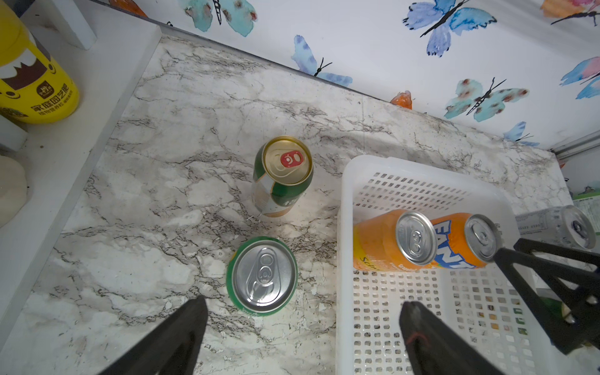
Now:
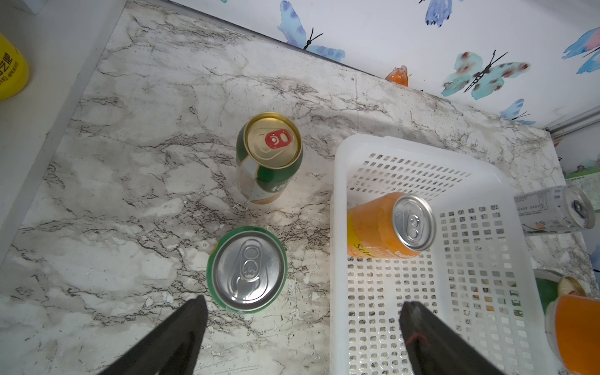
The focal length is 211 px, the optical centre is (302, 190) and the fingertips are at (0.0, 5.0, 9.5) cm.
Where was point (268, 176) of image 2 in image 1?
[282, 191]
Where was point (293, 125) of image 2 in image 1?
[305, 146]
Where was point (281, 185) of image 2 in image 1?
[292, 200]
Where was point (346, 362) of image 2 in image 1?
[351, 371]
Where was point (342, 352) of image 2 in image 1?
[347, 361]
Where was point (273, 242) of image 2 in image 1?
[286, 251]
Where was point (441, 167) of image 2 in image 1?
[442, 186]
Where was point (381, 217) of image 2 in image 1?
[385, 232]
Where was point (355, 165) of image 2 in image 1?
[361, 182]
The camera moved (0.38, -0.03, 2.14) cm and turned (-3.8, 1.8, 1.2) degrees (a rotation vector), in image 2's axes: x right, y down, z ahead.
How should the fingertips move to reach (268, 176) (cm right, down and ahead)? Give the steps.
Match in image 1: (282, 191)
Lens distortion: small
Without the rotation = (282, 191) rotated by (3.8, -1.8, -1.2) degrees = (275, 177)
Disparity in x = 275 - 268 = 7 px, too small to triangulate
Depth by eye ≈ 19.2 cm
Right of the camera = (x - centre x) * depth / focal length = (268 - 302) * 19.2 / 211 = -3.1 cm
Down from the camera = (y - centre y) * depth / focal length = (176 - 190) * 19.2 / 211 = -1.3 cm
From the fingertips = (right, down, depth) - fingertips = (-3.1, -1.3, 19.2) - (0.0, 5.0, 9.5) = (-3.1, -6.3, 9.7) cm
Between the fingers? no
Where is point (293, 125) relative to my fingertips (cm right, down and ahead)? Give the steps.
Match in image 1: (305, 146)
Lens distortion: small
Without the rotation = (305, 146) rotated by (3.8, -1.8, -1.2) degrees = (297, 131)
Disparity in y = 131 - 125 = 6 px, too small to triangulate
Depth by eye ≈ 20.1 cm
Right of the camera ≈ -0.9 cm
Down from the camera ≈ -5.9 cm
From the fingertips = (right, down, depth) - fingertips = (-0.9, -5.9, 20.1) - (0.0, 5.0, 9.5) = (-0.9, -10.9, 10.6) cm
Between the fingers? no
